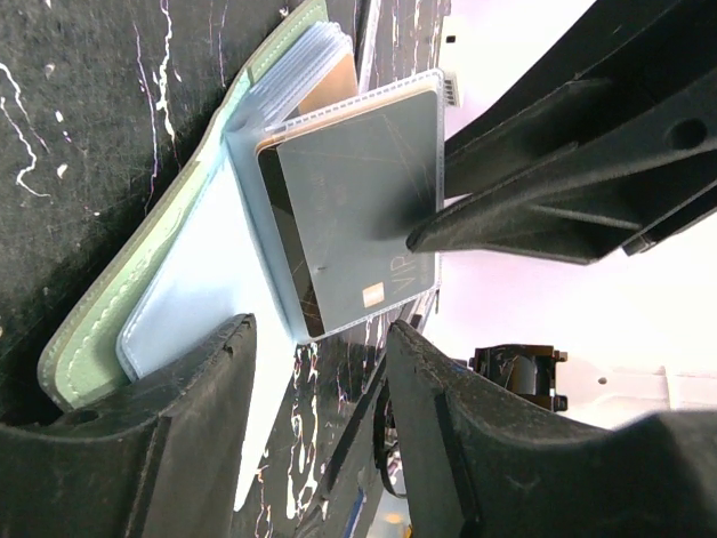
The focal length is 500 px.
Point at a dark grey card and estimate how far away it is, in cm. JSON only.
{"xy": [349, 175], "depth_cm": 13.9}
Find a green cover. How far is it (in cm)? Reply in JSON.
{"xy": [80, 372], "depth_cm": 8.6}
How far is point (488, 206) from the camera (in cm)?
15.2
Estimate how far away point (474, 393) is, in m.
0.087
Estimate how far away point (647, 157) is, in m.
0.126
